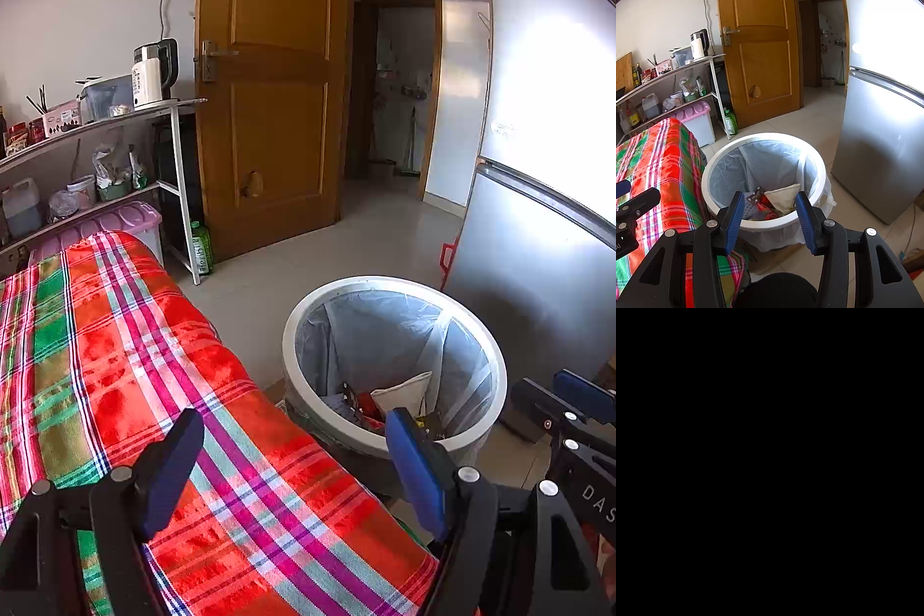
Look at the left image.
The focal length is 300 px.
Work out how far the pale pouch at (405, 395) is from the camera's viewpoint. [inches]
approximately 14.6 in
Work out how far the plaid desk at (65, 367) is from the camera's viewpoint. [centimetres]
approximately 18.9 cm
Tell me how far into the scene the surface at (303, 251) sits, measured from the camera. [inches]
approximately 57.2 in
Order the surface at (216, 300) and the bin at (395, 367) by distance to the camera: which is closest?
the bin at (395, 367)
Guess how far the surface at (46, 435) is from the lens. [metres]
approximately 0.140 m
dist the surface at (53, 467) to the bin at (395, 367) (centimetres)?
approximately 41.9 cm
